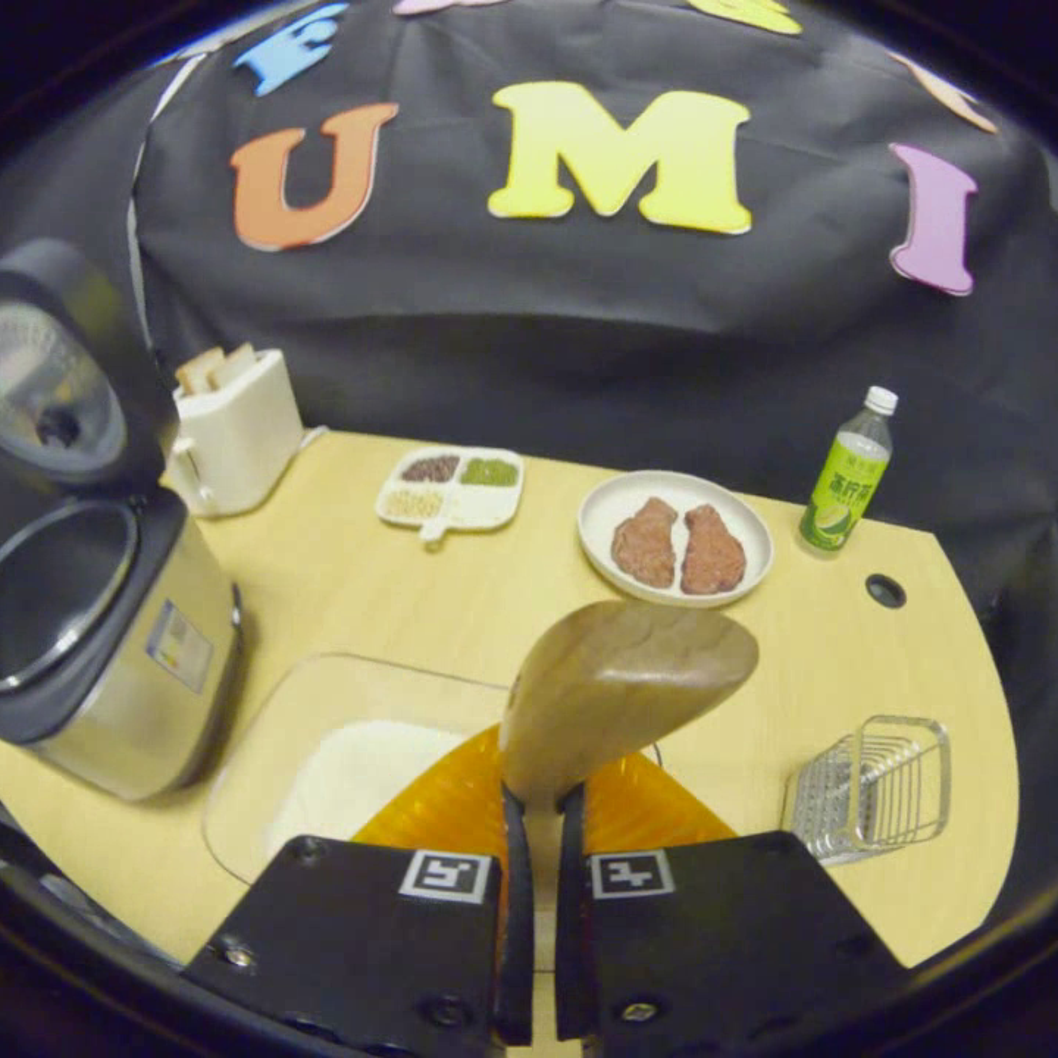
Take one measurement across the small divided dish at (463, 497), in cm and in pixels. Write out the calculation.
Real size ≈ 16.6 cm
Edge pixels: (380, 491), (519, 498)
Apparent size = √((519 − 380)² + (498 − 491)²) = 139 px
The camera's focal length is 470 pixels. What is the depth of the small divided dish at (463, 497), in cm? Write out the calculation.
Distance = focal length × real size ÷ apparent size = 470 × 16.6 ÷ 139 = 56.1 cm
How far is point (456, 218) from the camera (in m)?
0.51
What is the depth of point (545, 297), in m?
0.58
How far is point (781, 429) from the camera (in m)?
0.65
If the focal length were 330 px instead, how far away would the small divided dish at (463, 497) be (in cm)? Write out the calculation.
Distance = focal length × real size ÷ apparent size = 330 × 16.6 ÷ 139 = 39.4 cm
